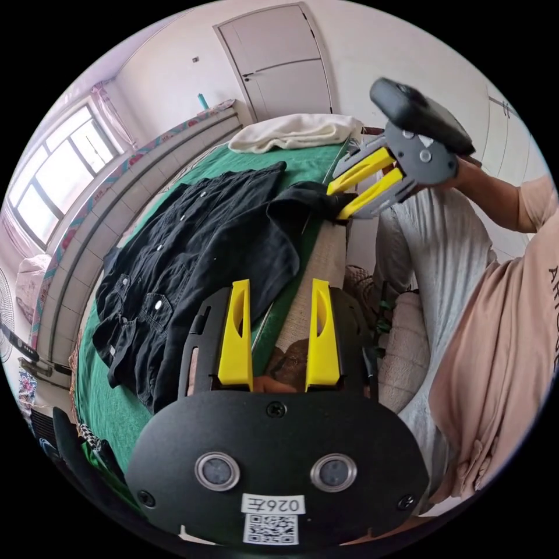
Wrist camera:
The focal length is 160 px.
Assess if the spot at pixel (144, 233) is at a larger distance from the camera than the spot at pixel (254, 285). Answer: Yep
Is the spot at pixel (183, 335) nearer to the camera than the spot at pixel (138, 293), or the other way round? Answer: Going with the spot at pixel (183, 335).
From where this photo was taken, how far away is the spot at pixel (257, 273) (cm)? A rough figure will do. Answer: About 25 cm from the camera.
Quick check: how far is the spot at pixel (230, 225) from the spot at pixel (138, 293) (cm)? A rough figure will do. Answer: Approximately 30 cm.
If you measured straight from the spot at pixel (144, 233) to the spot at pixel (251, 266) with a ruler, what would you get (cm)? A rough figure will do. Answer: Around 50 cm.
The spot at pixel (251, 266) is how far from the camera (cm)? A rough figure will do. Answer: It's about 26 cm away.
